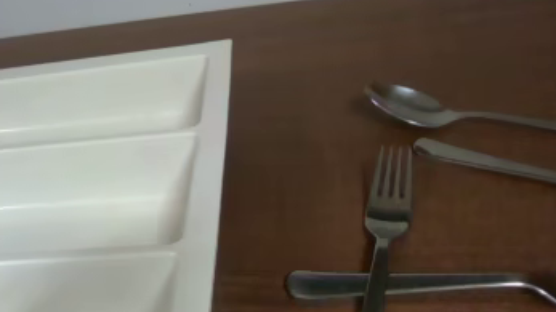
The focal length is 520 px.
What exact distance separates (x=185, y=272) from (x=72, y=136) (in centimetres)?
24.6

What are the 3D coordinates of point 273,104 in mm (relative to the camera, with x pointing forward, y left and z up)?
(465, 6, 45)

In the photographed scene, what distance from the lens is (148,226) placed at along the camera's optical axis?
0.353 meters

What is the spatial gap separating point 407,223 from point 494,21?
29.1 cm

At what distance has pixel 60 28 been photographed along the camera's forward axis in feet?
1.958

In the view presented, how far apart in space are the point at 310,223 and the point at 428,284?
82mm

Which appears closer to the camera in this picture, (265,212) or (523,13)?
(265,212)

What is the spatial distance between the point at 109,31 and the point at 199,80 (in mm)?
229

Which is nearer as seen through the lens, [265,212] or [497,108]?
[265,212]

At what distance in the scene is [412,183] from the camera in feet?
1.207

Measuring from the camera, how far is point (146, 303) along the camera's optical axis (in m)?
0.284

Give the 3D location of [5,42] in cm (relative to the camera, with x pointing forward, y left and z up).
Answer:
(60.6, 33.9, 14.2)

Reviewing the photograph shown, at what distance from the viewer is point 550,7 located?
544 mm

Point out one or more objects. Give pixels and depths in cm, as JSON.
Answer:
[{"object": "container", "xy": [16, 194], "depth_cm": 37.2}]

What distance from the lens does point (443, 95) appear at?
17.53 inches

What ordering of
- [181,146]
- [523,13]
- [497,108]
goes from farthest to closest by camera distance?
[523,13] → [497,108] → [181,146]

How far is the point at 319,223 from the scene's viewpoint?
34.5cm

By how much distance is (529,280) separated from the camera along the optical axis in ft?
0.961
